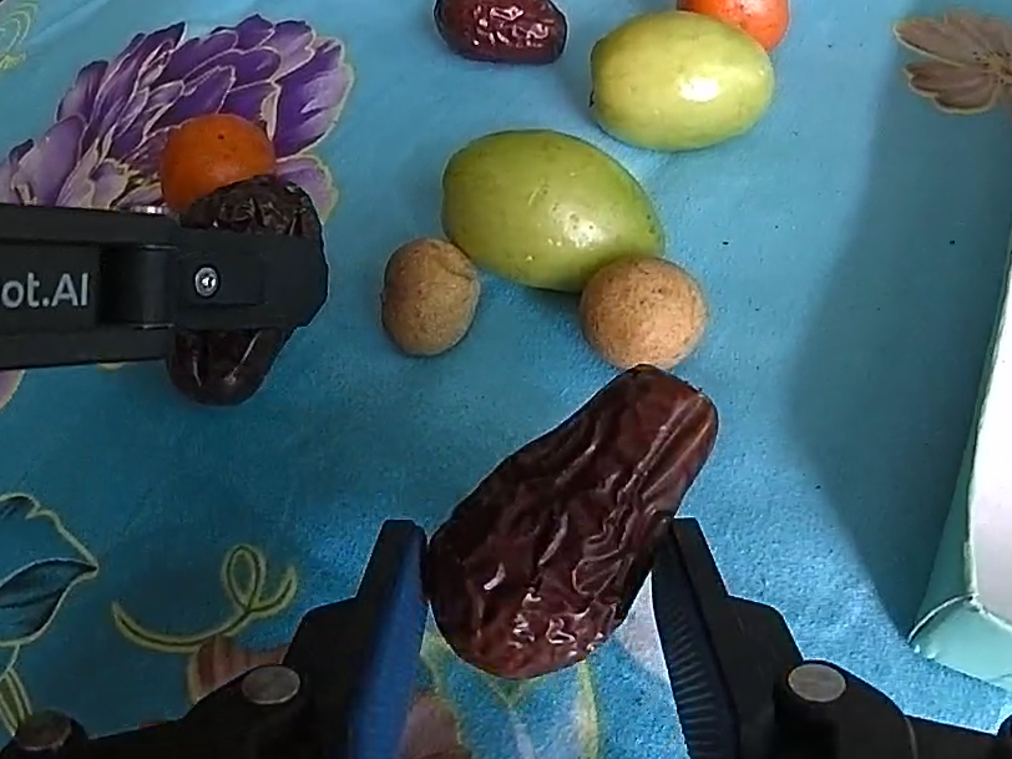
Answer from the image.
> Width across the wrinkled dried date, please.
27 mm
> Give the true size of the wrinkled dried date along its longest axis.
53 mm
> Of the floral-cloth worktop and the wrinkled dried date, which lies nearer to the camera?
the wrinkled dried date
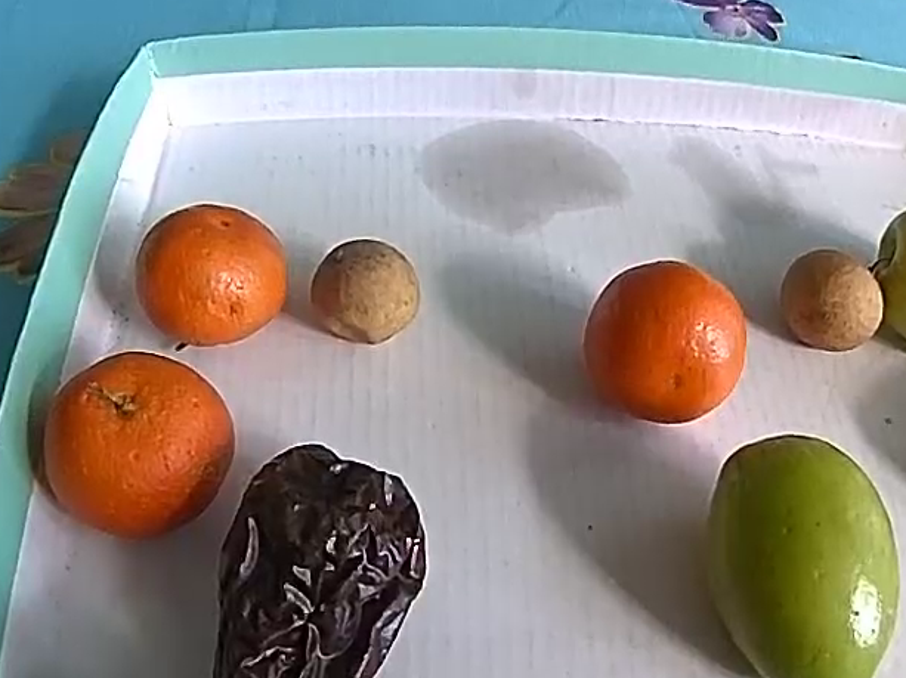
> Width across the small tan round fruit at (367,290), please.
25 mm
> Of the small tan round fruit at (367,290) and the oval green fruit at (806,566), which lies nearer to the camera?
the oval green fruit
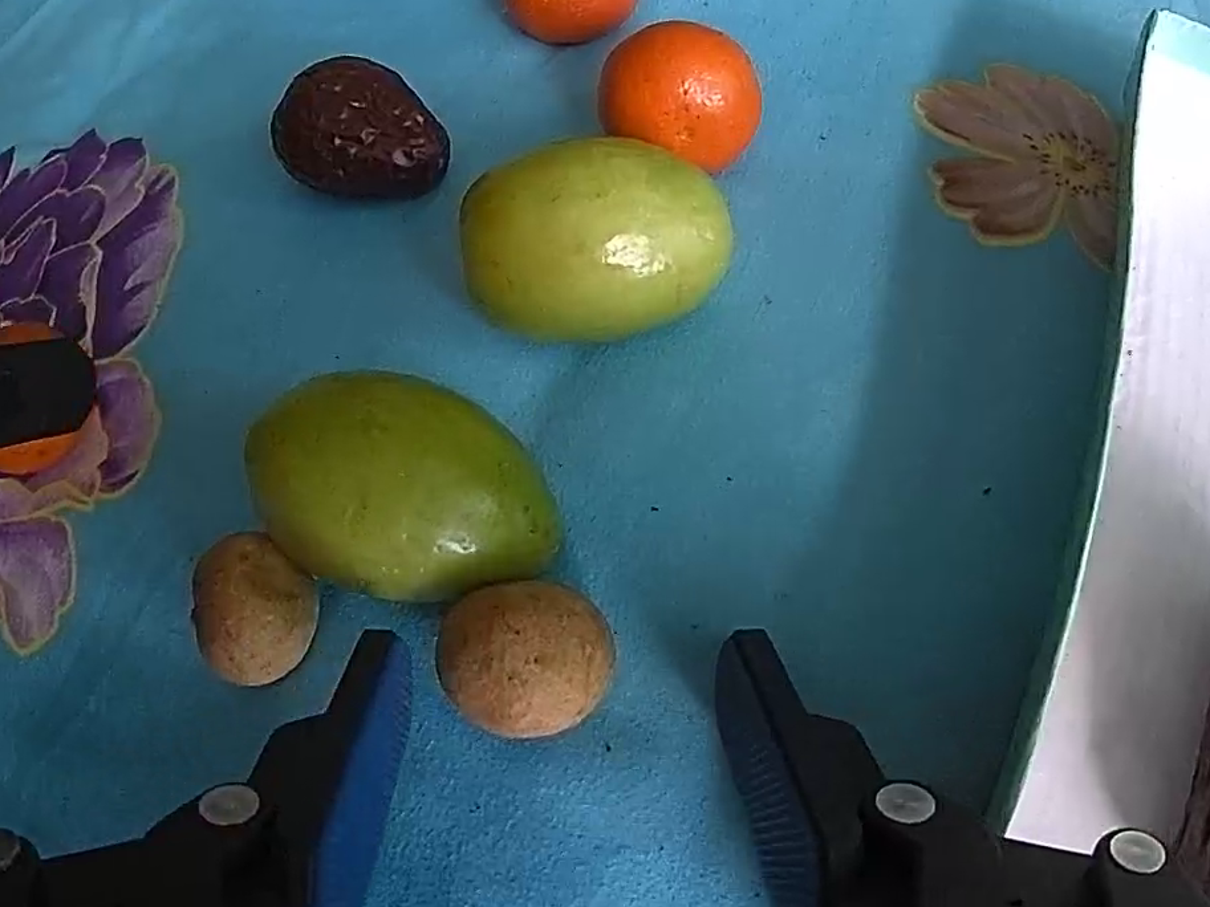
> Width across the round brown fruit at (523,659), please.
26 mm
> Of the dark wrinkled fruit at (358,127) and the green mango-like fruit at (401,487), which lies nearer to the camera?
the green mango-like fruit
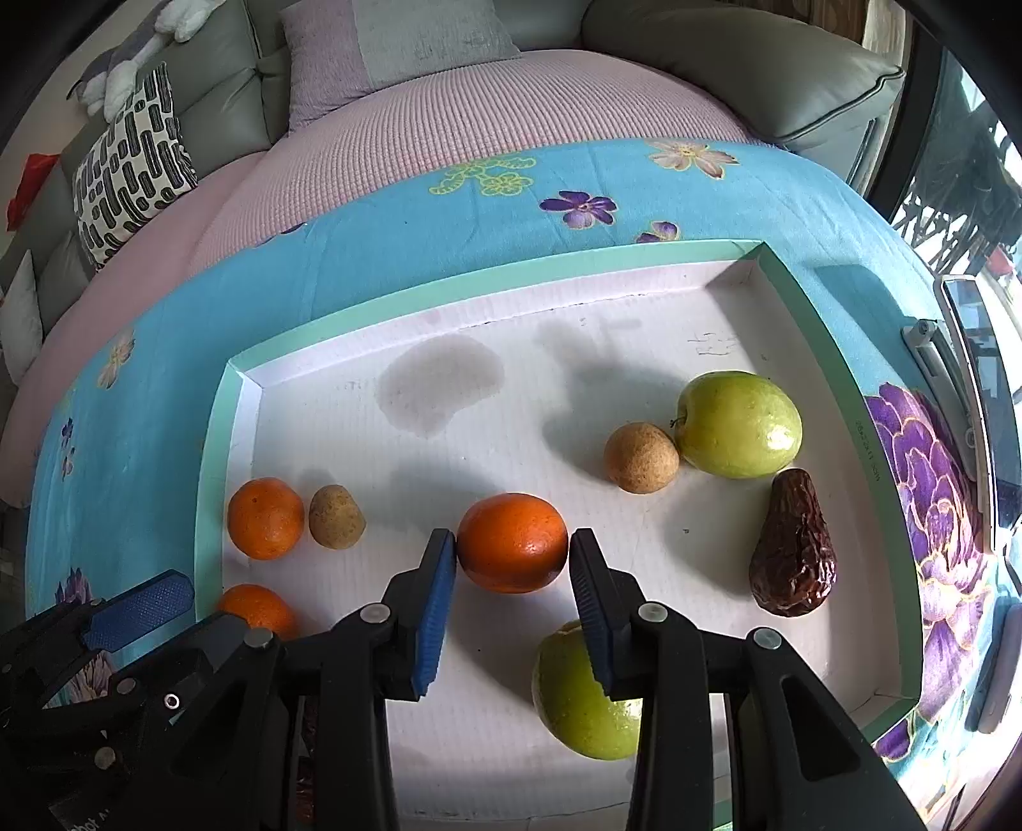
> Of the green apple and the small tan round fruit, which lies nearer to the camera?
the green apple
